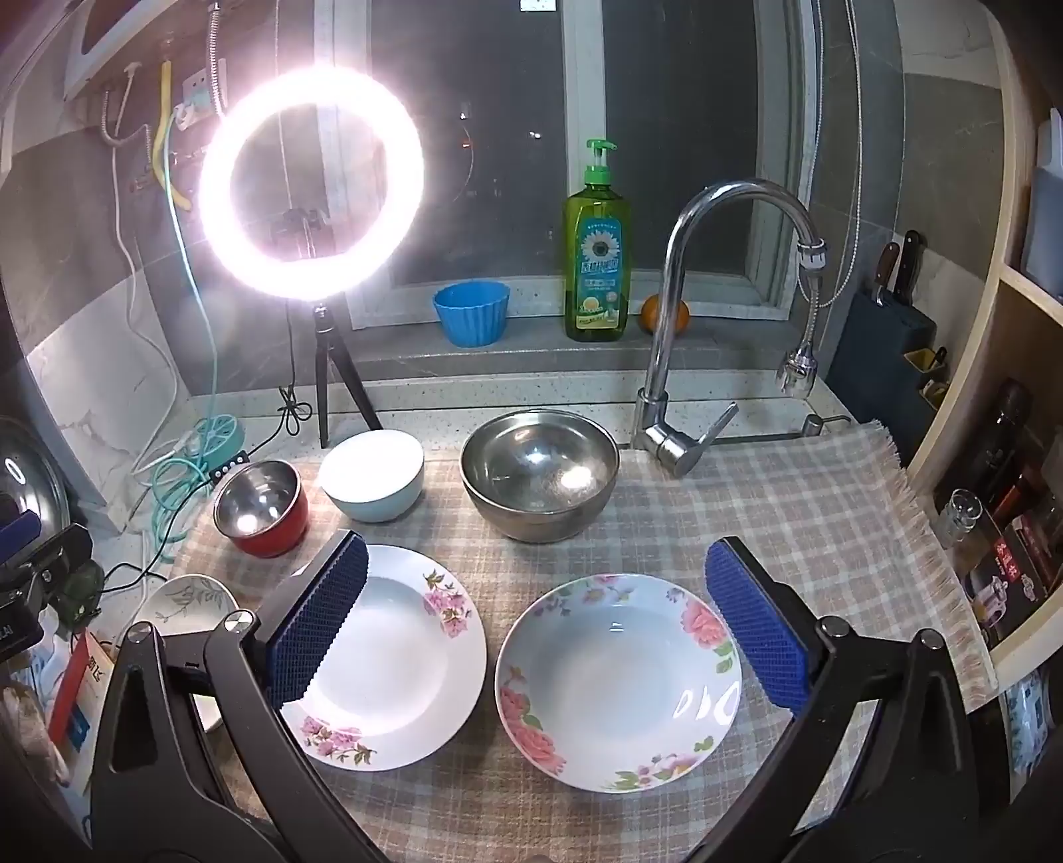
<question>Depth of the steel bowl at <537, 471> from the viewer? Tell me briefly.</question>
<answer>About 0.40 meters from the camera.</answer>
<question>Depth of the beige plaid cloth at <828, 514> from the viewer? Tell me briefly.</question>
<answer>About 0.37 meters from the camera.</answer>
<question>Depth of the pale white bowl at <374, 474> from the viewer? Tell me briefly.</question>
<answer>About 0.37 meters from the camera.</answer>
